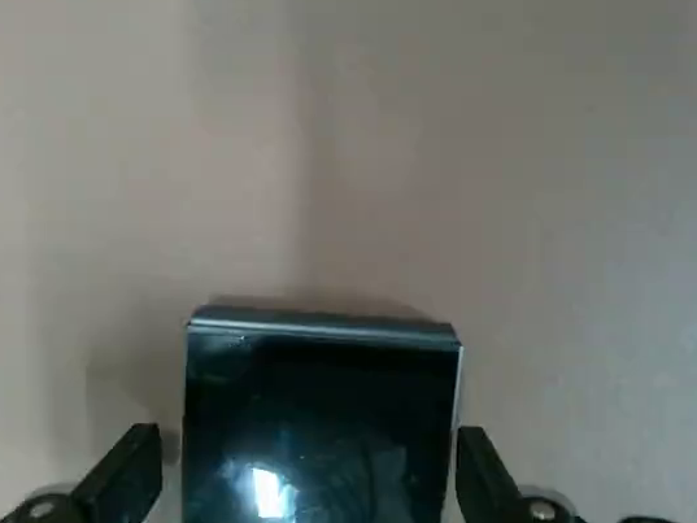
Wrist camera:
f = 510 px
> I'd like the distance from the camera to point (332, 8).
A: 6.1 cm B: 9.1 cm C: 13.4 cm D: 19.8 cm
C: 13.4 cm
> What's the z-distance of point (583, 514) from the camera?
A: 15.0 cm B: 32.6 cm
A: 15.0 cm
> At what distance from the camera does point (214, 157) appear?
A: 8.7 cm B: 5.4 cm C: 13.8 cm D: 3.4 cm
C: 13.8 cm
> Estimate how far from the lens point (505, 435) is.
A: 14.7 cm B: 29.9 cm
A: 14.7 cm
